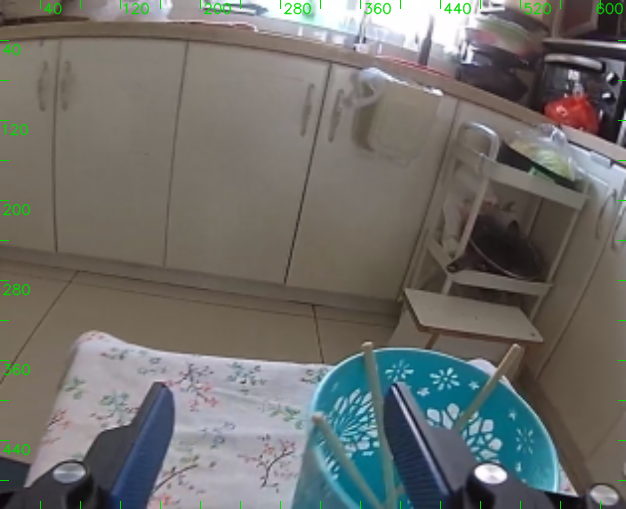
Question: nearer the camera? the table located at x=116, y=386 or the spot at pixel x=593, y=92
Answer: The table located at x=116, y=386.

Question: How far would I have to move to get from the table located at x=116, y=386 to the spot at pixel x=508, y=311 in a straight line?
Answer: About 40.3 inches.

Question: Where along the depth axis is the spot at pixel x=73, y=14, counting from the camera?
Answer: About 48.9 inches.

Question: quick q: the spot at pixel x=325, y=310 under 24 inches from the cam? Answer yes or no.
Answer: No.

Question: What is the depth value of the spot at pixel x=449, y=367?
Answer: About 9.3 inches.

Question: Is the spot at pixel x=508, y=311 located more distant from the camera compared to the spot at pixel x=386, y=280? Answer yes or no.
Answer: No.

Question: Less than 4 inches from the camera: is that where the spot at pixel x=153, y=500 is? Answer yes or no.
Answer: No.

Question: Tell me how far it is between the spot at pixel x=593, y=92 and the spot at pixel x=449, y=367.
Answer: About 55.6 inches.

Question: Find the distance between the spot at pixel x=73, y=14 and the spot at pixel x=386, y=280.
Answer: About 61.1 inches.

